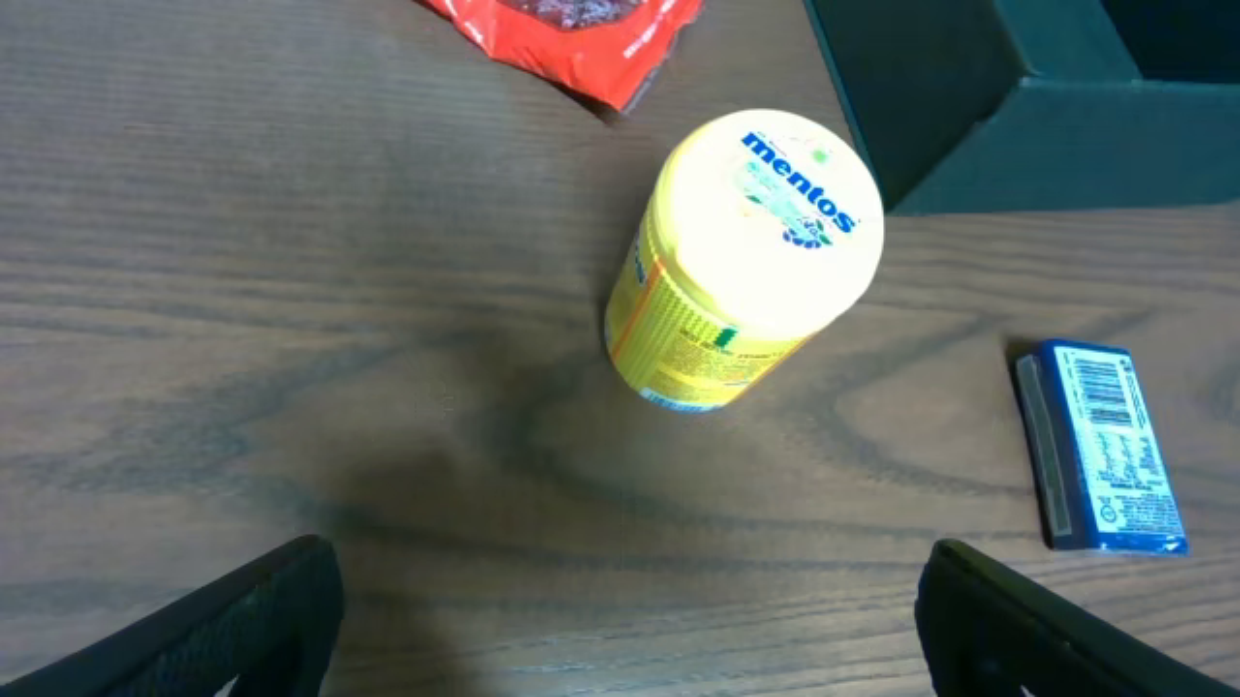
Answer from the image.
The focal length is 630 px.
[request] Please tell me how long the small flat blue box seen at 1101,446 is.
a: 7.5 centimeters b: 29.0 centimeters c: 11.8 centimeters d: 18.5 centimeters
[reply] a: 7.5 centimeters
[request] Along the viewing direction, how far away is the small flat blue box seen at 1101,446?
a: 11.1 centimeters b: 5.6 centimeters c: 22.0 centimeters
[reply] c: 22.0 centimeters
